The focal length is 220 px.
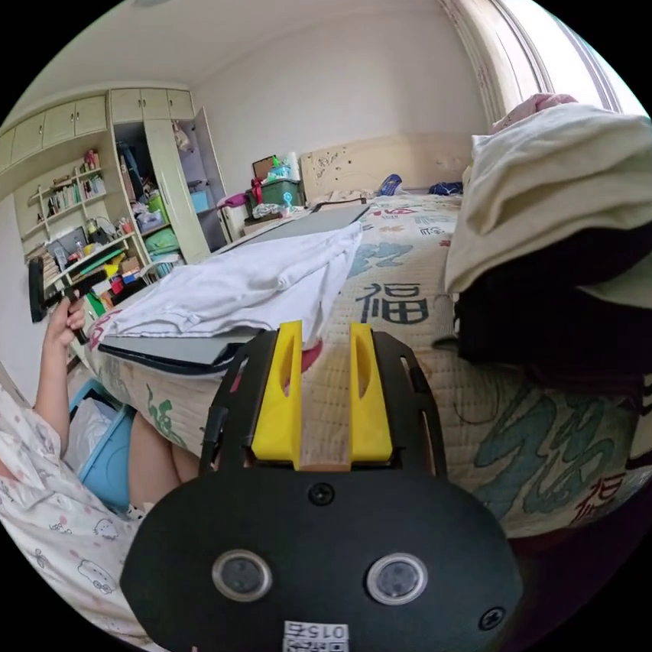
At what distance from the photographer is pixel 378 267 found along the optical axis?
16.63 inches

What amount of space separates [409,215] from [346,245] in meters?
0.525

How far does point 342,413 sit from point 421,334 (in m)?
0.133

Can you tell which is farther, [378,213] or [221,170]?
[221,170]

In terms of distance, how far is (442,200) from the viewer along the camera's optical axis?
1375 mm

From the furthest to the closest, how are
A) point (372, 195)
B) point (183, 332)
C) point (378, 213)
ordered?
point (372, 195) > point (378, 213) > point (183, 332)

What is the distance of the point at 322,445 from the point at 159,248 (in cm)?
355.8

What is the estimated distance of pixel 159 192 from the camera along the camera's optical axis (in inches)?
88.75

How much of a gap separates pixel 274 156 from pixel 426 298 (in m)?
3.348

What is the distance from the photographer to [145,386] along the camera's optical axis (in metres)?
0.329

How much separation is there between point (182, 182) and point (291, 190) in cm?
184.1

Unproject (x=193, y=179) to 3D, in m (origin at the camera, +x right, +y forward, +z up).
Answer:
(-2.278, 2.821, 2.538)

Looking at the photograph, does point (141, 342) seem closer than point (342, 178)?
Yes

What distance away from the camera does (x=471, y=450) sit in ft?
0.467

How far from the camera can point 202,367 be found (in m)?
0.253

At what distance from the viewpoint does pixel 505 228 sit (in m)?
0.114

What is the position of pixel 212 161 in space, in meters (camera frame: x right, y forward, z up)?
(-1.926, 2.748, 2.788)

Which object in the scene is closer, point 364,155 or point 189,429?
point 189,429

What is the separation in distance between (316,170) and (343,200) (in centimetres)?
85.5

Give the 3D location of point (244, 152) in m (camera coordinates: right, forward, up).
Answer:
(-1.257, 2.599, 2.700)

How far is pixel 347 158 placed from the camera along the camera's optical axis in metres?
2.318

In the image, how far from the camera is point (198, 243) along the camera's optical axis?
303.0cm

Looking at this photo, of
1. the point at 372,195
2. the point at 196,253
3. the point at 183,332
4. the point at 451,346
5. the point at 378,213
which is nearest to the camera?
the point at 451,346
